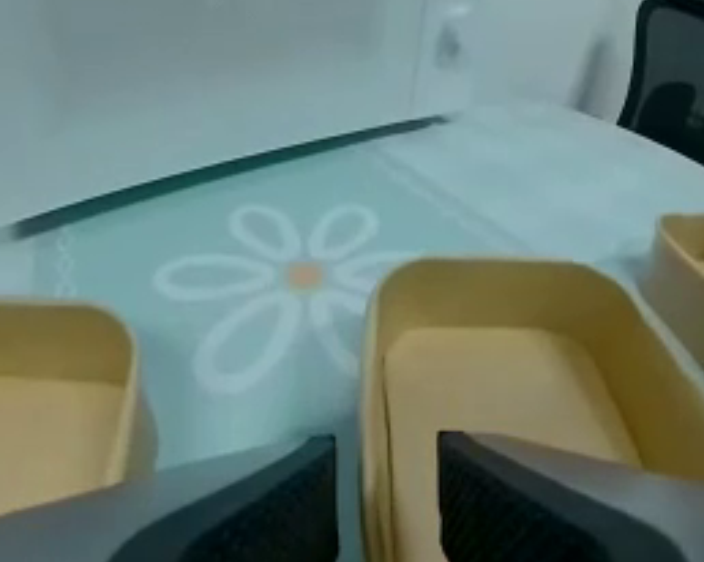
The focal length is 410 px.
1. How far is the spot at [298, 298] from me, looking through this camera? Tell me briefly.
0.210 m, roughly.
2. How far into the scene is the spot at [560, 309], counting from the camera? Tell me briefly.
0.169 m or so.
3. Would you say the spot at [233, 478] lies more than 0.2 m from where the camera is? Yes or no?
No
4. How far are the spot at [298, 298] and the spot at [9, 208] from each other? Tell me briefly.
Estimated: 0.186 m.
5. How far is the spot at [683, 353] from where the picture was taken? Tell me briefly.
Depth: 0.184 m.
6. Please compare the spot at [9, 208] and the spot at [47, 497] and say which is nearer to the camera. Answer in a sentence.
The spot at [47, 497] is closer to the camera.
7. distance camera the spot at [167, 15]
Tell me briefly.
Roughly 0.203 m.
